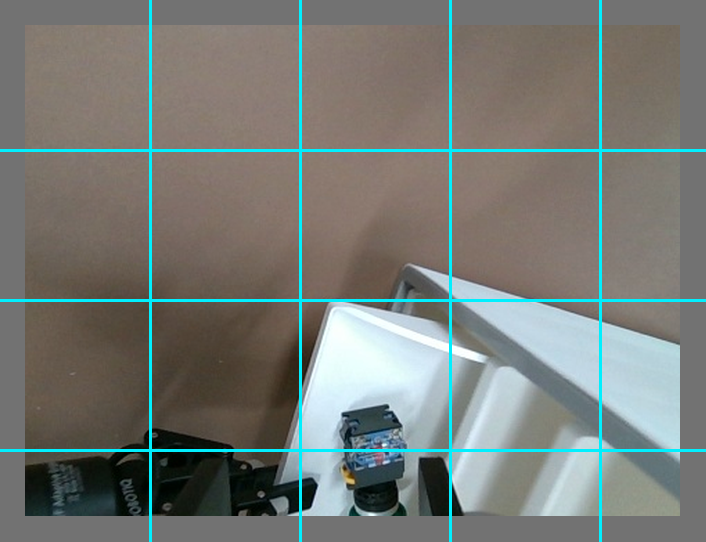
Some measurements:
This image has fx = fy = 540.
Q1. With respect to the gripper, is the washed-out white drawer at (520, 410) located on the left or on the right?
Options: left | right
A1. right

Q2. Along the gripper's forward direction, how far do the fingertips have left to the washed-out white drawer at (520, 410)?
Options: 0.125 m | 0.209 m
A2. 0.125 m

